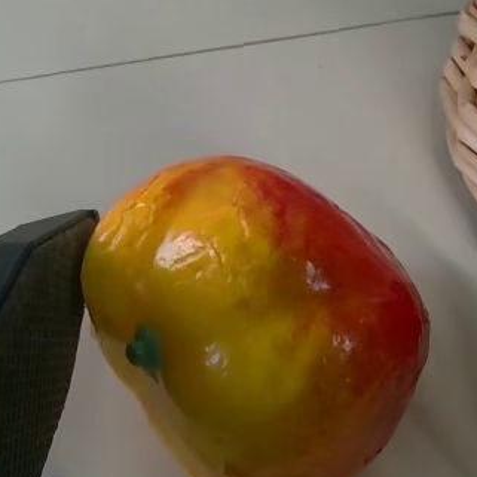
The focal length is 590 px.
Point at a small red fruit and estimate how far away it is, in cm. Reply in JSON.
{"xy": [251, 329], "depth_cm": 7.5}
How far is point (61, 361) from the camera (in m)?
0.09
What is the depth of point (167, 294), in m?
0.08
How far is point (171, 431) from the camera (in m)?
0.08
